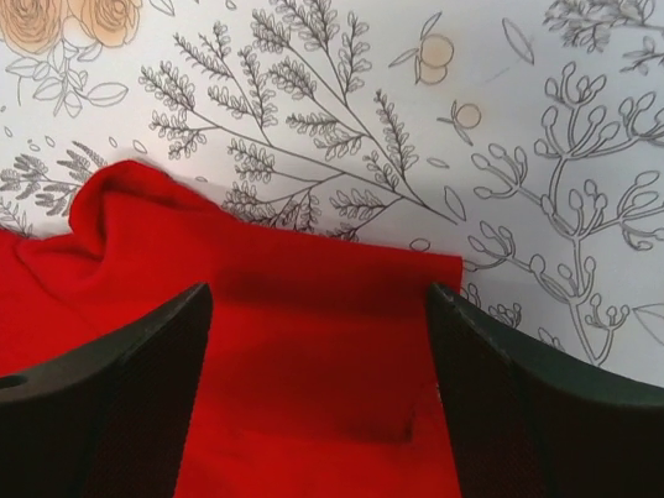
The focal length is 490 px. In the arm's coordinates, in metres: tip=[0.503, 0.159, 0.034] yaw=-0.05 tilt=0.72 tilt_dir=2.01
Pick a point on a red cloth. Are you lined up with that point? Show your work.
Red cloth: pixel (319, 423)
Spot straight below the gripper: (333, 279)
Error right in the picture ≈ -0.005 m
Error up in the picture ≈ -0.057 m
Picture right, in the arm's axes = (cos(yaw), sin(yaw)) = (cos(-0.05), sin(-0.05)) = (0.999, -0.050)
Picture up, in the arm's axes = (-sin(yaw), cos(yaw)) = (0.050, 0.999)
Move = error right × picture right + error up × picture up = -0.005 × (0.999, -0.050) + (-0.057) × (0.050, 0.999) = (-0.008, -0.057) m
New position = tip + move = (0.503, 0.159) + (-0.008, -0.057) = (0.495, 0.102) m
Distance to move = √((-0.008)² + (-0.057)²) = 0.058 m
Lined up (within 0.02 m)? 0.058 ≥ 0.02, so no
